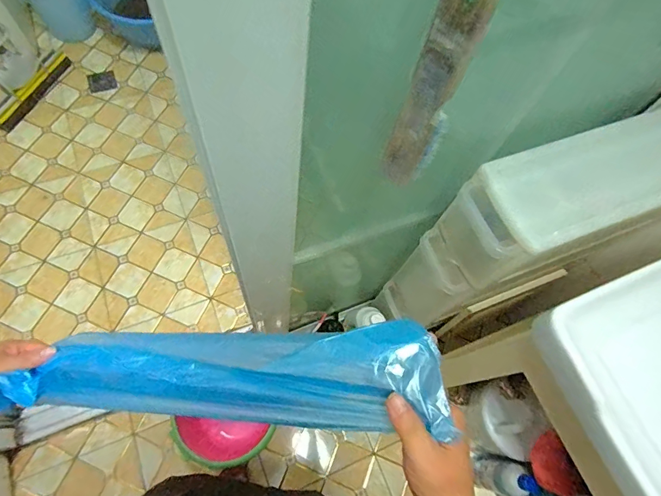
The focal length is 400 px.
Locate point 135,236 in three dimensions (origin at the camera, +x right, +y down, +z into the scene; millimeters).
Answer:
(-674, -40, 1358)

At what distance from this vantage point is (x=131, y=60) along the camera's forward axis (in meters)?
1.738

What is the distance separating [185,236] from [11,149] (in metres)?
0.852

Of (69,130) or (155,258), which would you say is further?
(69,130)

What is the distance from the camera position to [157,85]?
1.569 m

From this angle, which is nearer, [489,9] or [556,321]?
[489,9]

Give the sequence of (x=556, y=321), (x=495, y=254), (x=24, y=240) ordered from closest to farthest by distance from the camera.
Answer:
1. (x=556, y=321)
2. (x=495, y=254)
3. (x=24, y=240)

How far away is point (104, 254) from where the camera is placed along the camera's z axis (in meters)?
1.316

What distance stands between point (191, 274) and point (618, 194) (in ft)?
3.835

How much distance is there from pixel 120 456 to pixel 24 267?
2.272 feet

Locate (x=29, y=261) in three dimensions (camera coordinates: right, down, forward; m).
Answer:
(-0.998, 0.046, 1.299)

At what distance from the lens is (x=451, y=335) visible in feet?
3.689

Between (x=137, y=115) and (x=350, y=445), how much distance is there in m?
1.418

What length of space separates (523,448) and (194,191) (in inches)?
48.89

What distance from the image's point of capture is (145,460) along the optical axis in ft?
3.618

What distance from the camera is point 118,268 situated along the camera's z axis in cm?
130.9

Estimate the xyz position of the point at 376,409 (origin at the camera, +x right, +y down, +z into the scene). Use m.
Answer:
(0.036, 0.128, 0.314)

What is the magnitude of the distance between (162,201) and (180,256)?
9.10 inches

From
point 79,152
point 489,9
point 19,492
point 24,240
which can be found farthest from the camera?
point 79,152

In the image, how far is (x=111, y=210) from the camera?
55.03 inches

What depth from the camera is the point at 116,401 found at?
378mm

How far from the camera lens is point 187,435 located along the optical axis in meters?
1.098

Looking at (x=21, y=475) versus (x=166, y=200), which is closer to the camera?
(x=21, y=475)
